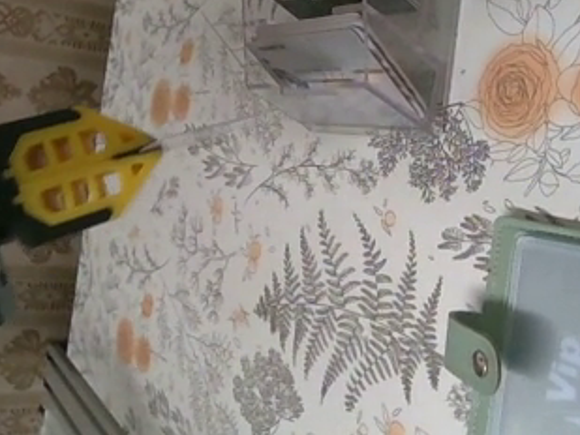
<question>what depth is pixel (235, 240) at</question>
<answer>48.1 cm or so.</answer>
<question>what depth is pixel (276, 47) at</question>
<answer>35.9 cm or so.</answer>
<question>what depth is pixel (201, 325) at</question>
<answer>51.3 cm or so.</answer>
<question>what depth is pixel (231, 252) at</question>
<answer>48.3 cm or so.</answer>
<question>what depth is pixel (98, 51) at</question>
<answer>76.6 cm or so.</answer>
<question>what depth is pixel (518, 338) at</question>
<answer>28.1 cm or so.</answer>
